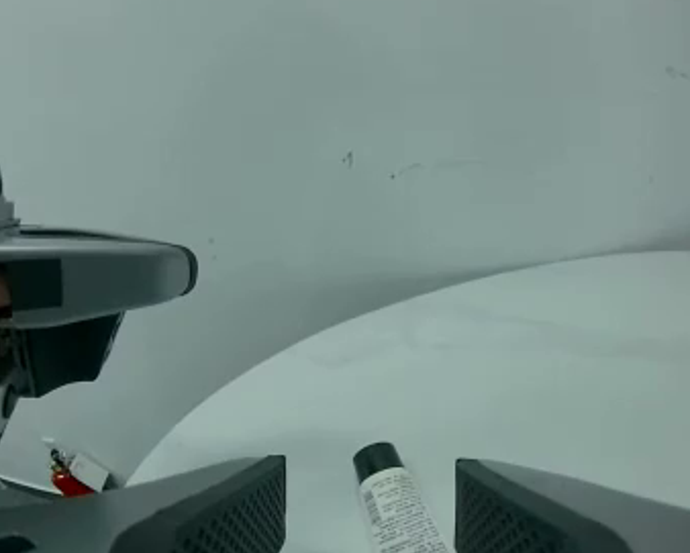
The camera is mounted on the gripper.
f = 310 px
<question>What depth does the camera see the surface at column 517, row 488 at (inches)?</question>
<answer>About 2.7 in.</answer>
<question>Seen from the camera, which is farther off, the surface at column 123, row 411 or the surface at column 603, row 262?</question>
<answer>The surface at column 123, row 411.</answer>
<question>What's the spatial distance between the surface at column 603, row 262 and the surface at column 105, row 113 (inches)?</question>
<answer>About 33.7 in.</answer>
